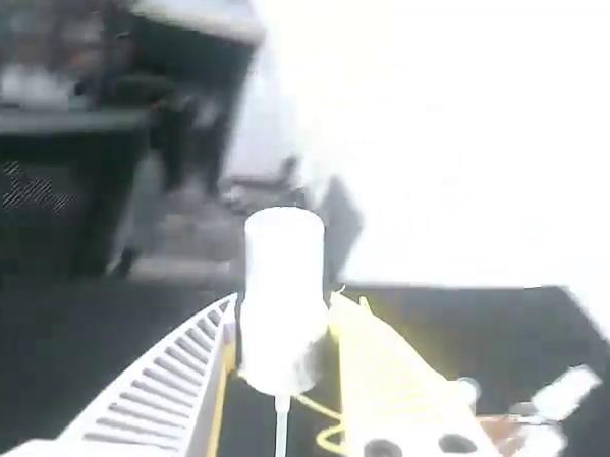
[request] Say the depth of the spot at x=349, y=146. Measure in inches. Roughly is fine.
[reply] The depth is 60 inches.
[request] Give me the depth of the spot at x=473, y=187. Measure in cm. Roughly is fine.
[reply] Somewhere near 100 centimetres.
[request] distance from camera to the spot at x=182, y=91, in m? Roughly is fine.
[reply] Estimated at 1.70 metres.
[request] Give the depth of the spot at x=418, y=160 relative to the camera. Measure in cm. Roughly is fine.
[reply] Roughly 119 centimetres.
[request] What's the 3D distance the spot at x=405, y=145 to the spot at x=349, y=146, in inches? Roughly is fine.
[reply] About 12 inches apart.
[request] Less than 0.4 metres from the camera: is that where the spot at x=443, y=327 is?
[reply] No.
